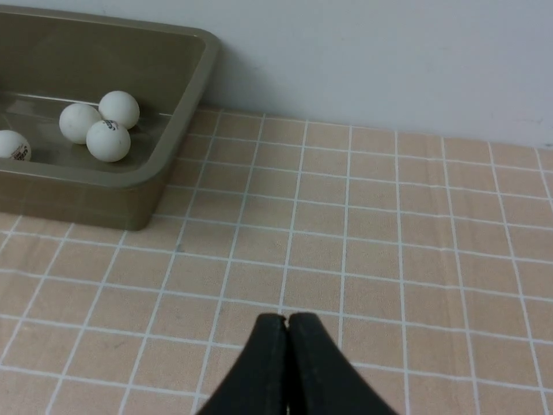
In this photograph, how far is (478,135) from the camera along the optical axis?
1.848 feet

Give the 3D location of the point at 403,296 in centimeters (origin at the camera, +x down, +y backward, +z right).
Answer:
(7.2, -42.2, 10.2)

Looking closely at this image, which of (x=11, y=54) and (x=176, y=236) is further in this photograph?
(x=11, y=54)

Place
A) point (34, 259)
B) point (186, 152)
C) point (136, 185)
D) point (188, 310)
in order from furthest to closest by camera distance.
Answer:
point (186, 152) > point (34, 259) > point (188, 310) > point (136, 185)

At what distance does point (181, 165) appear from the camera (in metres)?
0.518

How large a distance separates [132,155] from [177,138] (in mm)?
137

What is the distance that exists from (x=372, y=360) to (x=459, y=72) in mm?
299

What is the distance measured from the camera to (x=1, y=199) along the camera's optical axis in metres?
0.438

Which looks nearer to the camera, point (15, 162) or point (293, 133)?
point (15, 162)

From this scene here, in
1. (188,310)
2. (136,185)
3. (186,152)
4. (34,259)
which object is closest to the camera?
(136,185)

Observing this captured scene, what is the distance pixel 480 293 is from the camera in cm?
42.7

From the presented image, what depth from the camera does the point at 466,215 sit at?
487 millimetres

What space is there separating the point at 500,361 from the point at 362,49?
0.307 metres

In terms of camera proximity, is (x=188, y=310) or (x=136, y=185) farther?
(x=188, y=310)

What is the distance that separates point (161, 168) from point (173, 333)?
0.124 m

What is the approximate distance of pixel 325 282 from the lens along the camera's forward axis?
0.428 metres

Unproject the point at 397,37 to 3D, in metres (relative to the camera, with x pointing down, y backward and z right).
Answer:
(-0.161, -0.501, 0.114)

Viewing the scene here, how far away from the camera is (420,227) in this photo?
0.474 m

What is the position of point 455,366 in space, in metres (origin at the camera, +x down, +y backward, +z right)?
(0.116, -0.381, 0.130)

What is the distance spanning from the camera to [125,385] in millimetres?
361

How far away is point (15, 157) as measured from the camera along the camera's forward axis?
19.05 inches

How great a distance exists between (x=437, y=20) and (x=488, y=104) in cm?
10.9

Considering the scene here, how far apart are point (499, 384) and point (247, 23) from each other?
15.16 inches
